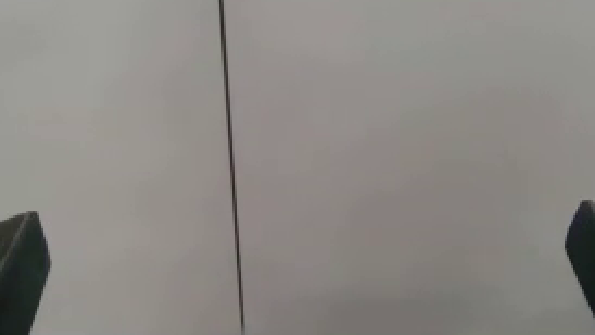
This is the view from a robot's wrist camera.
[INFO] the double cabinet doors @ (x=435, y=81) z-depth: 19.5 inches
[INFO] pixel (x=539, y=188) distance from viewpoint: 22.3 inches
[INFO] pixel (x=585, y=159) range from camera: 21.6 inches
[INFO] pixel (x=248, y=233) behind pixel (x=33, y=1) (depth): 5.4 inches
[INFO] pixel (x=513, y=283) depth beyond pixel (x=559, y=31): 6.8 inches
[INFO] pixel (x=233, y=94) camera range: 19.5 inches
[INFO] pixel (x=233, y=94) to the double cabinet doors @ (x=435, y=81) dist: 5.4 inches
